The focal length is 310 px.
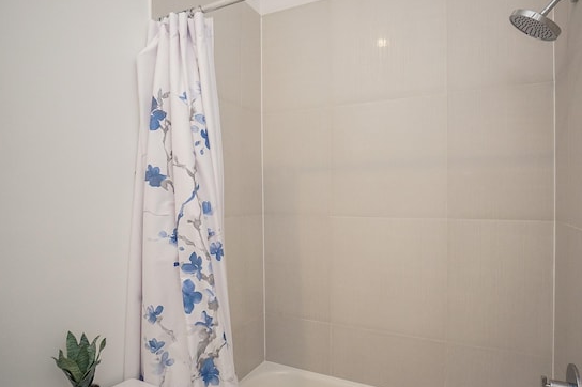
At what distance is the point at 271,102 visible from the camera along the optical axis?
1589mm

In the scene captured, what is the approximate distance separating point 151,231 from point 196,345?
0.36 meters

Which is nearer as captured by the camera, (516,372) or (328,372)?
(516,372)

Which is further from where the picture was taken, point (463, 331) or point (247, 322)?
point (247, 322)

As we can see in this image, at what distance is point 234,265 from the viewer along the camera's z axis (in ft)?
4.64

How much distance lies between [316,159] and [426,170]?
0.49 metres

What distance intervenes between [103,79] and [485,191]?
4.37 feet

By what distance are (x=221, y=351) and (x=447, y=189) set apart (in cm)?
100

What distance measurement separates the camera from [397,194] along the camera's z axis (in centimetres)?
130

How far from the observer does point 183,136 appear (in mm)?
952

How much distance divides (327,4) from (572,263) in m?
1.38

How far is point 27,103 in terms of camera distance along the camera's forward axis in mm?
803

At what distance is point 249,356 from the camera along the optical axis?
1.50 meters

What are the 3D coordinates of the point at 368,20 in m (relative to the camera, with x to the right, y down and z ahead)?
(0.34, -0.74, 1.36)

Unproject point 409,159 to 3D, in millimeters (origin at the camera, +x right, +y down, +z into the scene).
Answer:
(493, -138, 1284)

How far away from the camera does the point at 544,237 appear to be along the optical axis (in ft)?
3.49

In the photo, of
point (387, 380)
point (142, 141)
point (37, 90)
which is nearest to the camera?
point (37, 90)

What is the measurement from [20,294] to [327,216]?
1.06 m

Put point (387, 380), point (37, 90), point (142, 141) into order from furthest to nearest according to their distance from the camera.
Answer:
1. point (387, 380)
2. point (142, 141)
3. point (37, 90)

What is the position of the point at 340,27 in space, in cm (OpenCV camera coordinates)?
(23, -74, 142)

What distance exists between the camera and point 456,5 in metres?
1.20

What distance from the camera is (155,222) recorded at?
3.15 ft

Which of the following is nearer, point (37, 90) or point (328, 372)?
point (37, 90)
